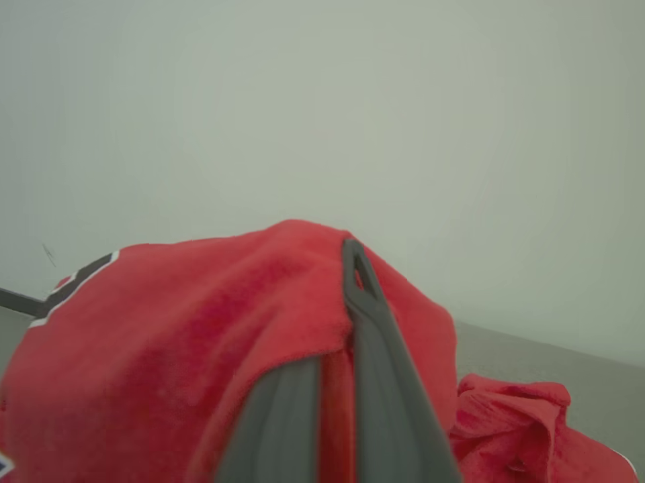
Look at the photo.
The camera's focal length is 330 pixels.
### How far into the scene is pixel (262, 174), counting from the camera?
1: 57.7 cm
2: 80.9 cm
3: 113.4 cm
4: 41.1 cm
1

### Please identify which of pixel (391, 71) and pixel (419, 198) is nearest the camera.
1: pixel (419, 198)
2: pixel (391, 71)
2

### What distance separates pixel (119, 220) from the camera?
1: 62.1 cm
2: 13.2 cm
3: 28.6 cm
1

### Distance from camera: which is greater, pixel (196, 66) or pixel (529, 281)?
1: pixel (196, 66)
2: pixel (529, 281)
2

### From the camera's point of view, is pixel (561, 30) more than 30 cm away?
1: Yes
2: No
1

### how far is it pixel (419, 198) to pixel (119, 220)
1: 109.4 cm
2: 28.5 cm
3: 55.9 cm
3

